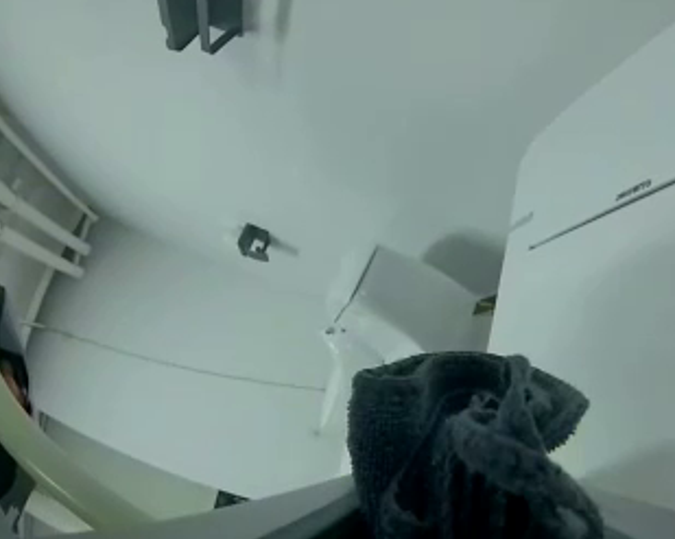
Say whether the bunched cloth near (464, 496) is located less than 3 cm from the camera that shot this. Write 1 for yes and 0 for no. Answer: 0
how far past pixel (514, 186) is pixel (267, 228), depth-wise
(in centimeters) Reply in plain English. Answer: The distance from the camera to pixel (267, 228) minus the distance to pixel (514, 186) comes out to 87.9 cm.
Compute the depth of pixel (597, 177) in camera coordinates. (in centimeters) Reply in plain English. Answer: Relative to the camera, pixel (597, 177) sits at a depth of 23.7 cm.
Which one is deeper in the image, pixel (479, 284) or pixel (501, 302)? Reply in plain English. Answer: Given pixel (501, 302) and pixel (479, 284), the farther one from the lens is pixel (479, 284).
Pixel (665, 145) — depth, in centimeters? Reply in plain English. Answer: The camera sees pixel (665, 145) at a depth of 16.3 cm.
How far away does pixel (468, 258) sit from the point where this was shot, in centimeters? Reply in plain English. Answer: Pixel (468, 258) appears at a camera distance of 101.7 cm.
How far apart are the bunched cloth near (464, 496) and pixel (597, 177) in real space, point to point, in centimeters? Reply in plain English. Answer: The direct distance between the bunched cloth near (464, 496) and pixel (597, 177) works out to 30.7 cm.
